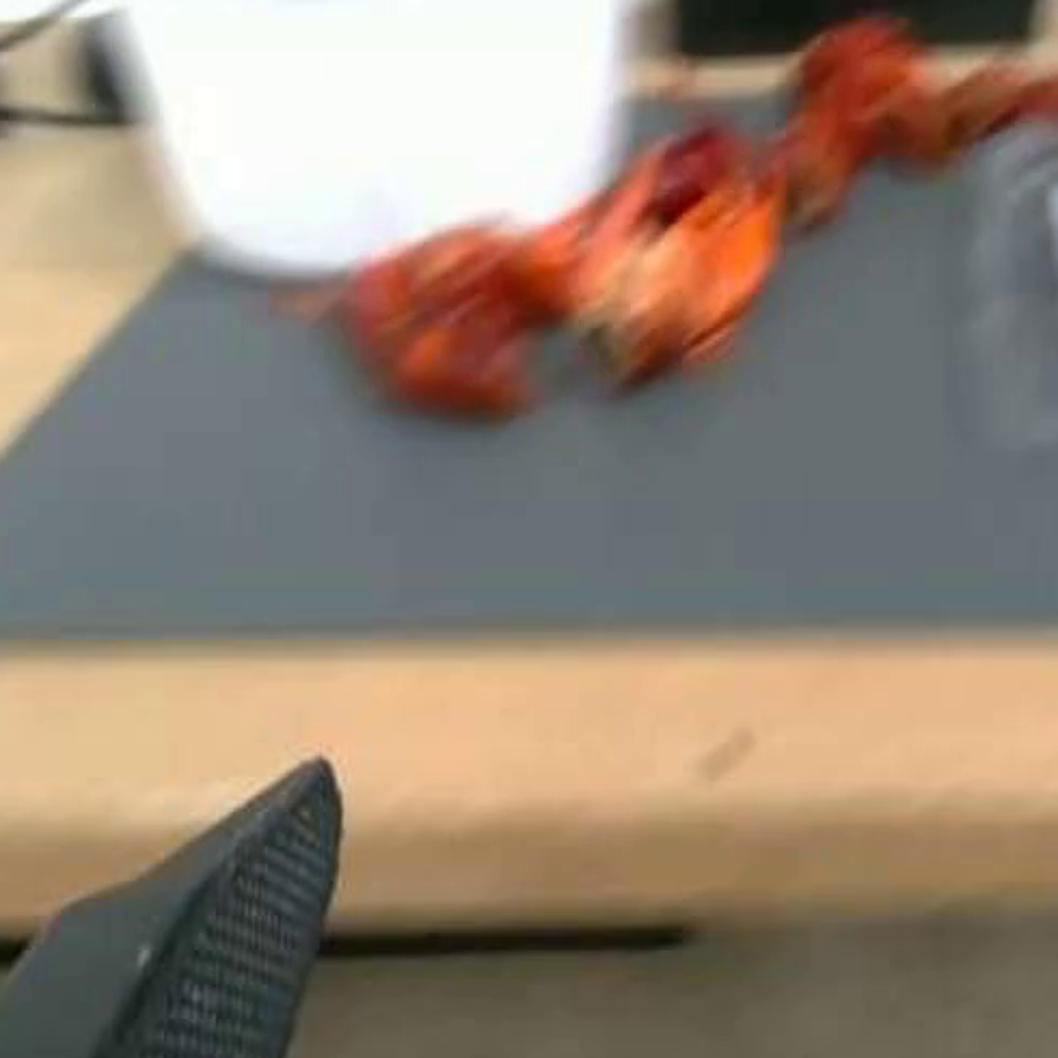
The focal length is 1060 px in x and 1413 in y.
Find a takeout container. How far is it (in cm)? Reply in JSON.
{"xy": [376, 65], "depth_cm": 34.8}
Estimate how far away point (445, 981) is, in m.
1.195
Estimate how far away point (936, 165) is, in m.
0.480
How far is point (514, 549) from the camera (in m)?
0.280
